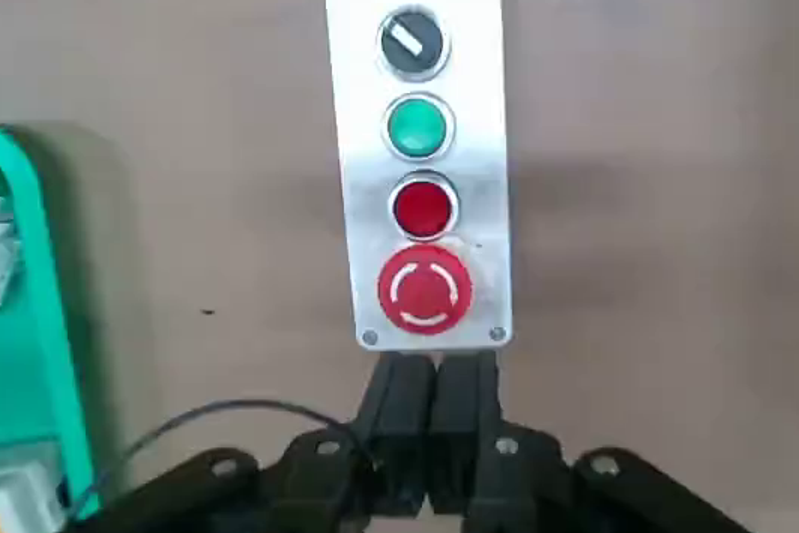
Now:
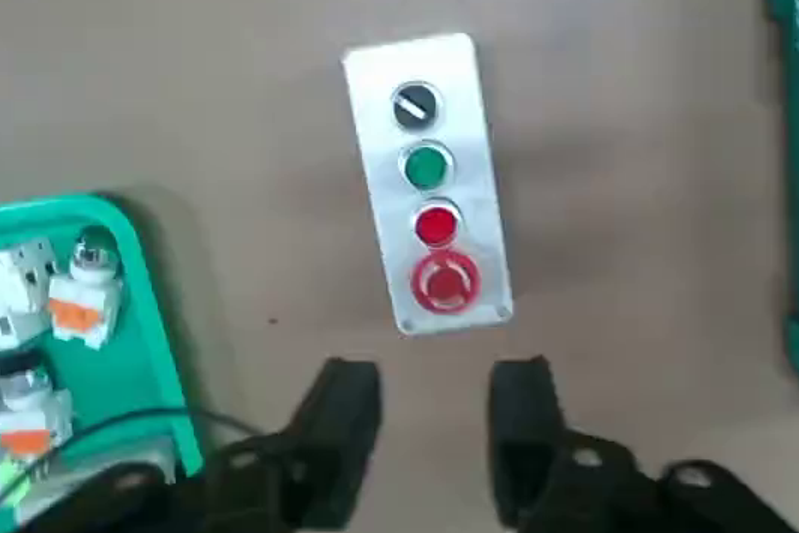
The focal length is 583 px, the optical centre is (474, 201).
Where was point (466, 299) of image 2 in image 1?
[450, 314]
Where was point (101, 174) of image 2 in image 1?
[6, 101]
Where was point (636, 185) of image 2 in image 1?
[682, 193]
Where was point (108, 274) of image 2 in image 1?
[0, 228]
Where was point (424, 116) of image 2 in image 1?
[421, 53]
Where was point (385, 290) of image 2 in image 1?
[350, 290]
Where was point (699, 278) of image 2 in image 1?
[746, 320]
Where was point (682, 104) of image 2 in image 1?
[754, 96]
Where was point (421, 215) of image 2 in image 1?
[403, 191]
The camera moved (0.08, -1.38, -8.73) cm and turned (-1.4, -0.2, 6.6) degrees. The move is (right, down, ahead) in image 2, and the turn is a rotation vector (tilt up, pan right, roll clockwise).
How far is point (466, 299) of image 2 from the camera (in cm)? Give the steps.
Same point in image 1: (450, 314)
Lens distortion: small
Without the rotation = (450, 314) rotated by (1.4, 0.2, -6.6) degrees = (464, 301)
Disparity in x = 464 - 466 = -2 px, too small to triangulate
Depth ~ 33.1 cm
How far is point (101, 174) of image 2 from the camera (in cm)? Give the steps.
Same point in image 1: (6, 101)
Lens distortion: small
Without the rotation = (6, 101) rotated by (1.4, 0.2, -6.6) degrees = (-1, 141)
Disparity in x = -1 - 101 = -102 px
Pixels from centre = -1 - 474 = -475 px
Depth = (focal length * move right - pixels from centre * move ahead) / disparity = (583 * 0.08 - (-475) * (-8.73)) / (-102) = (46.64 - 4146.75) / (-102) = -4100.11 / (-102) = 40.2 cm
